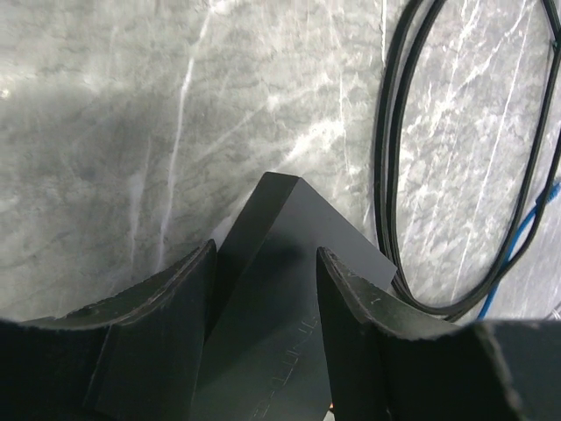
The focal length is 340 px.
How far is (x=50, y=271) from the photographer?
0.383 ft

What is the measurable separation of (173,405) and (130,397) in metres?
0.028

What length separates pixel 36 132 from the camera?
0.353 feet

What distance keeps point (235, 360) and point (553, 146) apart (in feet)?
1.550

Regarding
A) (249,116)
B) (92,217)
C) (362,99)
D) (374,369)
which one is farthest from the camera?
(362,99)

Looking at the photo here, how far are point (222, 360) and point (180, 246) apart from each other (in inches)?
1.93

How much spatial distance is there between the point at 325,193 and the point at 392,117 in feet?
0.232

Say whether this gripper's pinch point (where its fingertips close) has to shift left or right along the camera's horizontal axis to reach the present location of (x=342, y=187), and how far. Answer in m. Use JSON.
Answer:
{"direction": "right", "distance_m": 0.042}

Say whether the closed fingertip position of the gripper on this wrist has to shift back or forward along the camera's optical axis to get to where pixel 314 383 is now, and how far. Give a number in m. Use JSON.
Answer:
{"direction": "forward", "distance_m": 0.023}

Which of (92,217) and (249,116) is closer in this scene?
(92,217)

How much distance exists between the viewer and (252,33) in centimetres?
14.7

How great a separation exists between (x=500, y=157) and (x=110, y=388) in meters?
0.370

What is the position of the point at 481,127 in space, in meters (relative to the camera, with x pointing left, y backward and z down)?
(-0.174, -0.292, -0.073)

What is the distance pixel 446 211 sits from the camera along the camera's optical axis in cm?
28.1

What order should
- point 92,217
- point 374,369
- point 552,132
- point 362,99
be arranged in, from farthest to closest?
point 552,132 > point 362,99 > point 92,217 > point 374,369

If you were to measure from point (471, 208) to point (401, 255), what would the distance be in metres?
0.109

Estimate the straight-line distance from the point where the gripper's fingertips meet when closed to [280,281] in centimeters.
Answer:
1.4

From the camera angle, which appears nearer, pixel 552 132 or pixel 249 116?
pixel 249 116

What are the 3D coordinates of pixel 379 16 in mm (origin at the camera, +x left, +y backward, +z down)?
(-56, -192, -111)

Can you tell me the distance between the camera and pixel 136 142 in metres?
0.126

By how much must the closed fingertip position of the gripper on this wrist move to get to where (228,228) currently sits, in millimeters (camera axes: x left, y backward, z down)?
(17, -8, -10)

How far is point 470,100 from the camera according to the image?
10.71 inches

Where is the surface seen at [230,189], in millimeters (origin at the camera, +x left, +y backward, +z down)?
(22, -154, -11)

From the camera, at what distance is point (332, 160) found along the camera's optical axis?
190 millimetres

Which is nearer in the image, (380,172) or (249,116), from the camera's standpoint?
(249,116)

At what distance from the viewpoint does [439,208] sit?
27.2 cm

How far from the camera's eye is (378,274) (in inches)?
7.50
